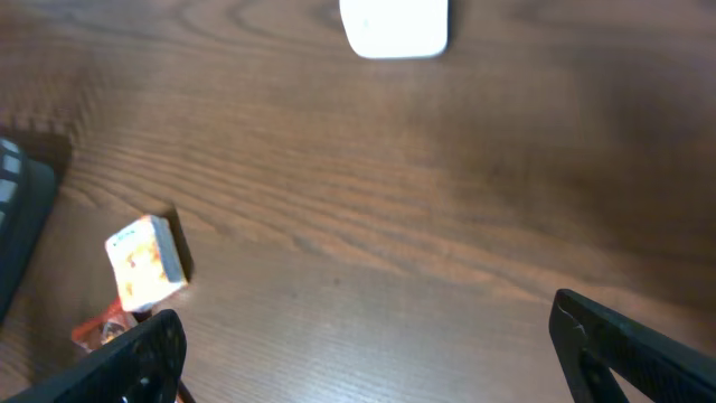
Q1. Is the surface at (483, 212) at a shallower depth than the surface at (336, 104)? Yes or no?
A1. yes

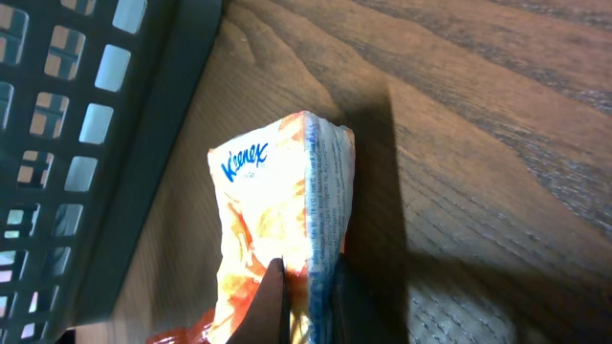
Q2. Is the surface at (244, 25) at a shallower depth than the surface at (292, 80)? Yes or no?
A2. no

